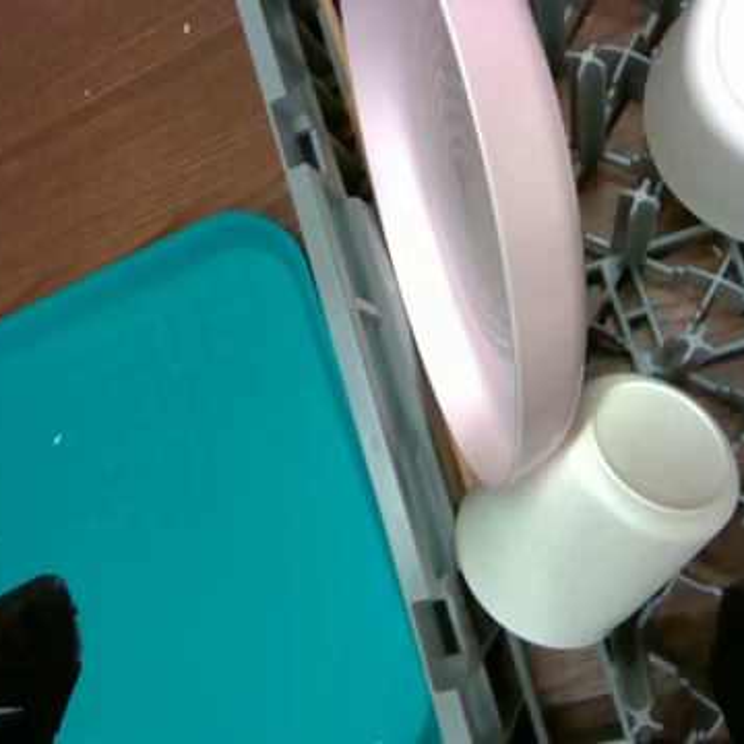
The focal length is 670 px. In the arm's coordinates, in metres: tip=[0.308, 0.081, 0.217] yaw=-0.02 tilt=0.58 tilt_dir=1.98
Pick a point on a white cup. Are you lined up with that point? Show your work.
White cup: pixel (579, 536)
Spot straight below the gripper: (496, 513)
Error right in the image ~ 0.026 m
Error up in the image ~ -0.003 m
Image right, in the arm's axes = (cos(yaw), sin(yaw)) = (cos(-0.02), sin(-0.02)) = (1.000, -0.020)
Image up, in the arm's axes = (-sin(yaw), cos(yaw)) = (0.020, 1.000)
Move = error right * image right + error up * image up = 0.026 * (1.000, -0.020) + (-0.003) * (0.020, 1.000) = (0.026, -0.004) m
Goal = tip + move = (0.308, 0.081) + (0.026, -0.004) = (0.334, 0.077) m
Distance to move = sqrt(0.026**2 + (-0.004)**2) = 0.026 m
Lined up (within 0.02 m)? 0.026 >= 0.02, so no
